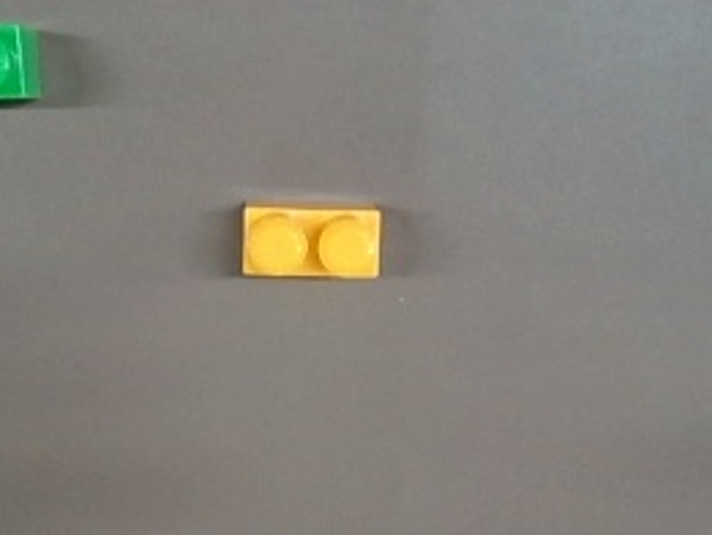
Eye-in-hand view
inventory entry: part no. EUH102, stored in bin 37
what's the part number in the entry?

EUH102

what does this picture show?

a yellow toy brick with two studs on a plain grey surface, with part of a green brick at the upper left edge.

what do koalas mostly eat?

koalas mostly eat eucalyptus leaves.

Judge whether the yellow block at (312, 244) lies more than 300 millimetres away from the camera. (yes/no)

Yes.

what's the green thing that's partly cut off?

a toy building brick

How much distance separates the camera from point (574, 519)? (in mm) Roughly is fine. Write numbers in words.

Five hundred sixty-one millimetres.

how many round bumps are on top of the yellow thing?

two

